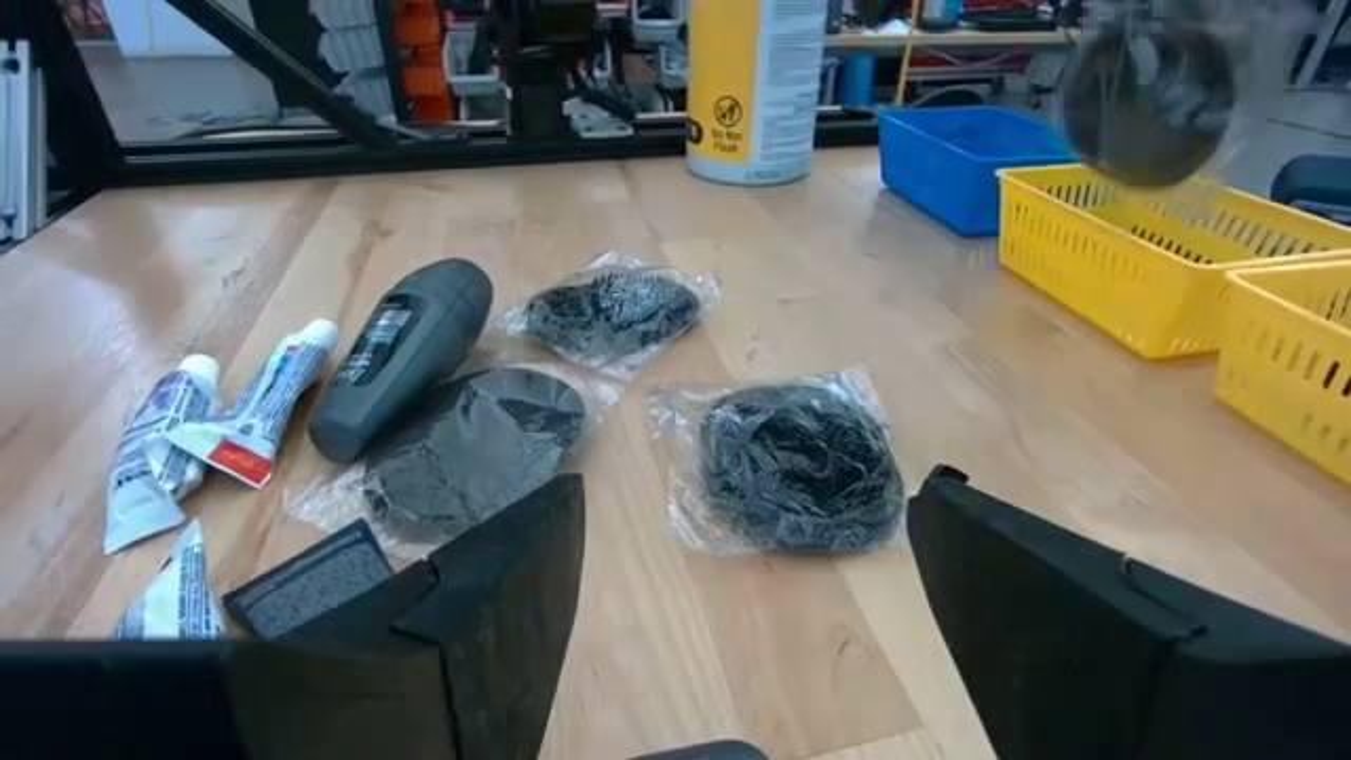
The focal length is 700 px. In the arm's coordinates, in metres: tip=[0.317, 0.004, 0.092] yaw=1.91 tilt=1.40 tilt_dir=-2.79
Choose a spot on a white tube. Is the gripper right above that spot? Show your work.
White tube: pixel (157, 471)
Going straight down, the gripper lands: below the picture
Error right in the picture ≈ -0.199 m
Error up in the picture ≈ 0.110 m
Picture right, in the arm's axes = (cos(yaw), sin(yaw)) = (cos(1.91), sin(1.91)) = (-0.333, 0.943)
Picture up, in the arm's axes = (-sin(yaw), cos(yaw)) = (-0.943, -0.333)
Move = error right × picture right + error up × picture up = -0.199 × (-0.333, 0.943) + 0.110 × (-0.943, -0.333) = (-0.037, -0.224) m
Goal = tip + move = (0.317, 0.004) + (-0.037, -0.224) = (0.280, -0.220) m
Distance to move = √((-0.037)² + (-0.224)²) = 0.227 m
Lined up (within 0.02 m)? 0.227 ≥ 0.02, so no
